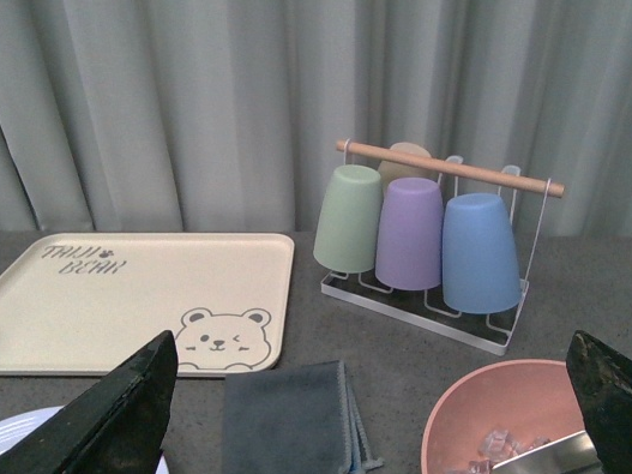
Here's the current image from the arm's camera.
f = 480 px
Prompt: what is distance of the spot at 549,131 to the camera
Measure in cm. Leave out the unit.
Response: 69.3

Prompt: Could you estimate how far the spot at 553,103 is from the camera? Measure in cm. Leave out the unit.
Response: 67.4

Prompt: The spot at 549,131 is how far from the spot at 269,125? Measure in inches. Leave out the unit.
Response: 16.1

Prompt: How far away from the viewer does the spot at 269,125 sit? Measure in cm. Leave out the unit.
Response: 67.1

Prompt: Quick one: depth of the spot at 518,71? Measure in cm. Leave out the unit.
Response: 62.1

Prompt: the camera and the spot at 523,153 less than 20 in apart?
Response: Nope.

